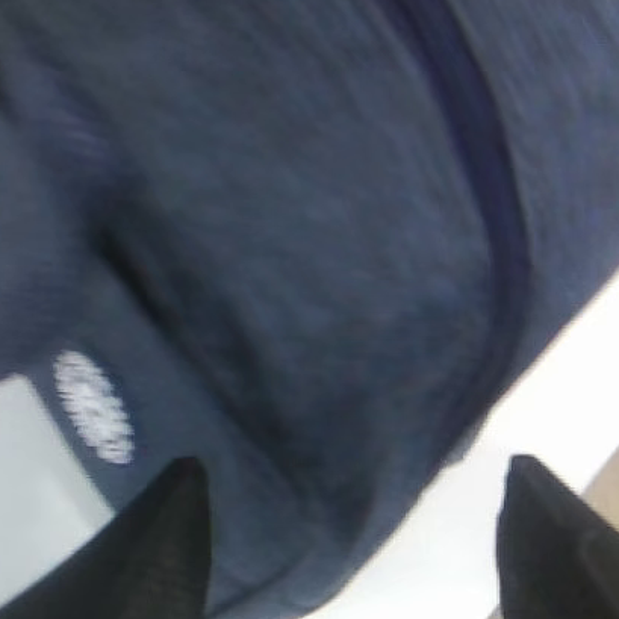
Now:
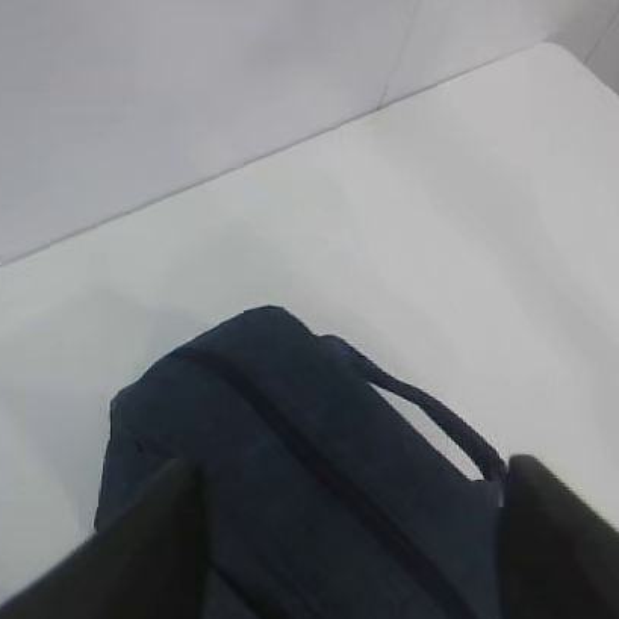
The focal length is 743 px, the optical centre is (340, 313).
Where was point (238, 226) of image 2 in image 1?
out of view
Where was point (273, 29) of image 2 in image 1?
out of view
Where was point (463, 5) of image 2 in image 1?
out of view
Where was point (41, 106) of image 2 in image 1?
out of view
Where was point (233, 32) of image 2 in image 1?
out of view
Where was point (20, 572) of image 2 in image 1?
out of view
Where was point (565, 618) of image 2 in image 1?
on the gripper
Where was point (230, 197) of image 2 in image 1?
out of view
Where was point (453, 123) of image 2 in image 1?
out of view
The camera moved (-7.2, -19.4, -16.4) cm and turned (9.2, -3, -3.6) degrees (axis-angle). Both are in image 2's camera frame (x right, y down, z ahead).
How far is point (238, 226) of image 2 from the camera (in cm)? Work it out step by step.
Match in image 1: out of view, so can't triangulate
Depth: about 66.7 cm
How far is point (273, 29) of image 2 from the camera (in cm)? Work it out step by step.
Match in image 1: out of view, so can't triangulate
Depth: about 57.6 cm
